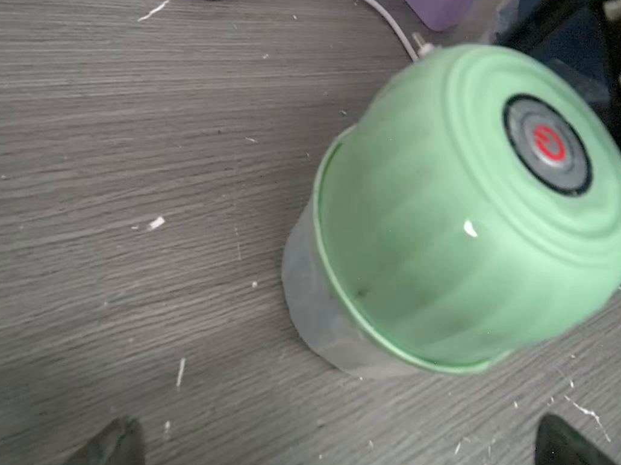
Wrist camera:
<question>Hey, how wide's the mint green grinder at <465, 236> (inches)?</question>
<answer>Approximately 2.8in.</answer>
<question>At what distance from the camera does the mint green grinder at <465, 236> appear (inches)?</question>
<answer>Somewhere near 3.6in.</answer>
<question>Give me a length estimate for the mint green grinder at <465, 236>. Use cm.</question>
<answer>That's around 12.2cm.</answer>
